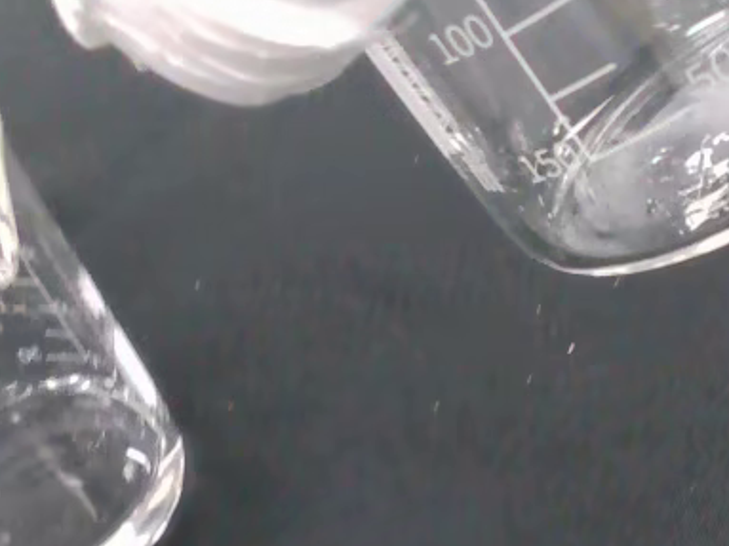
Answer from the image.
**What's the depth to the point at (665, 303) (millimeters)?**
274 millimeters

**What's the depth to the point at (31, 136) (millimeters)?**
388 millimeters

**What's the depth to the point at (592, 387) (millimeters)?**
260 millimeters

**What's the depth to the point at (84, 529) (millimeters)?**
251 millimeters

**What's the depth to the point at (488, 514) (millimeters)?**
241 millimeters

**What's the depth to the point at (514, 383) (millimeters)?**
266 millimeters

